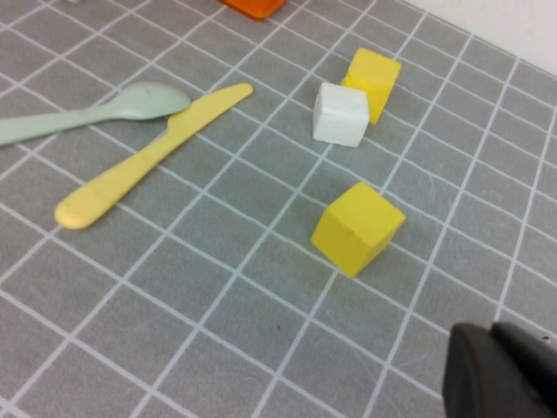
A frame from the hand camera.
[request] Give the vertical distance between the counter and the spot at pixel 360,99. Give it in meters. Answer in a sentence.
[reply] Relative to the counter, the height of the spot at pixel 360,99 is 0.029 m.
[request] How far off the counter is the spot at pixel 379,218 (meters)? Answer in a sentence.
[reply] Measured up from the counter, the spot at pixel 379,218 is at 0.036 m.
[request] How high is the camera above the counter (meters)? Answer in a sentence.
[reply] The camera is 0.262 m above the counter.
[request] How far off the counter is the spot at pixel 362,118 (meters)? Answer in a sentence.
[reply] Relative to the counter, the height of the spot at pixel 362,118 is 0.027 m.
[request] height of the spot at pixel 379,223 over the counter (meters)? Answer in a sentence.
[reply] Measured up from the counter, the spot at pixel 379,223 is at 0.036 m.
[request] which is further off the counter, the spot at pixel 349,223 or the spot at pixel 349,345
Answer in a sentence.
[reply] Of the spot at pixel 349,223 and the spot at pixel 349,345, the spot at pixel 349,223 is higher.
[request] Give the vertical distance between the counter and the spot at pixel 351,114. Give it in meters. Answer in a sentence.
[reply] The spot at pixel 351,114 is 0.028 m above the counter.
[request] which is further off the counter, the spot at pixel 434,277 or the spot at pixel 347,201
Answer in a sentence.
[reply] Of the spot at pixel 434,277 and the spot at pixel 347,201, the spot at pixel 347,201 is higher.
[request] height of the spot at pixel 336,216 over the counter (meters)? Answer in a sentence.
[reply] Measured up from the counter, the spot at pixel 336,216 is at 0.035 m.
